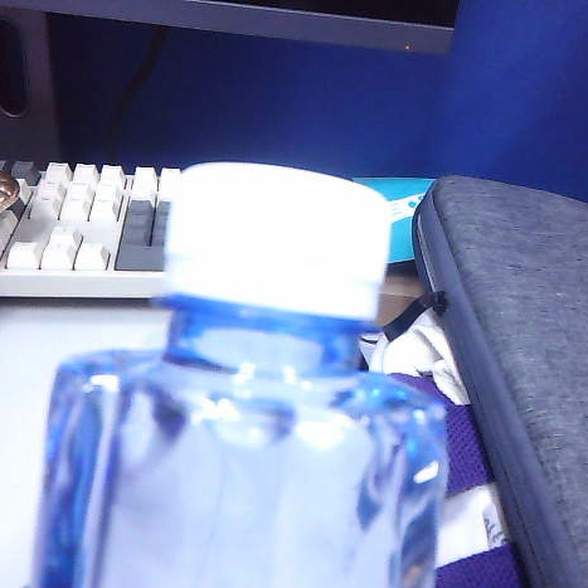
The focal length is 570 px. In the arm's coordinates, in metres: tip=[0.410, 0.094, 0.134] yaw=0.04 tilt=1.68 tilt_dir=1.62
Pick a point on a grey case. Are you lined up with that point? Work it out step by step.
Grey case: pixel (574, 367)
Where the gripper would land if lowered vertically: (237, 523)
Error right in the image ≈ 0.115 m
Error up in the image ≈ 0.114 m
Image right, in the arm's axes = (cos(yaw), sin(yaw)) = (cos(0.04), sin(0.04)) = (0.999, 0.040)
Image up, in the arm's axes = (-sin(yaw), cos(yaw)) = (-0.040, 0.999)
Move = error right × image right + error up × image up = 0.115 × (0.999, 0.040) + 0.114 × (-0.040, 0.999) = (0.110, 0.118) m
New position = tip + move = (0.410, 0.094) + (0.110, 0.118) = (0.520, 0.212) m
Distance to move = √(0.110² + 0.118²) = 0.161 m
Lined up (within 0.02 m)? 0.161 ≥ 0.02, so no
